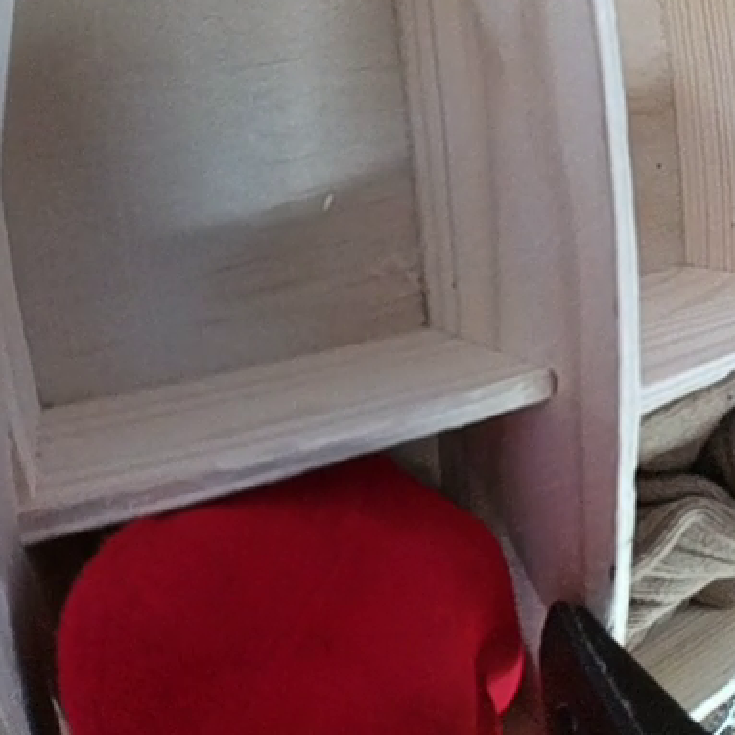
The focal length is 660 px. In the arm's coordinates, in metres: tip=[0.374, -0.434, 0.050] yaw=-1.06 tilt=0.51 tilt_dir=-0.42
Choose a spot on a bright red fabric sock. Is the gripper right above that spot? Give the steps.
Bright red fabric sock: at (329, 609)
Where the gripper would land: (316, 548)
Gap right in the image: about -0.016 m
Gap up in the image: about 0.021 m (measured in the arm's xy plane; from this camera angle, the point appears below the landing spot)
Image right, in the arm's axes = (cos(yaw), sin(yaw)) = (cos(-1.06), sin(-1.06)) = (0.489, -0.872)
Image up, in the arm's axes = (-sin(yaw), cos(yaw)) = (0.872, 0.489)
Move = gap right * image right + gap up * image up = -0.016 * (0.489, -0.872) + 0.021 * (0.872, 0.489) = (0.010, 0.024) m
Goal = tip + move = (0.374, -0.434) + (0.010, 0.024) = (0.384, -0.410) m
Distance to move = sqrt(0.010^2 + 0.024^2) = 0.026 m
Lined up (within 0.02 m)? 0.026 >= 0.02, so no
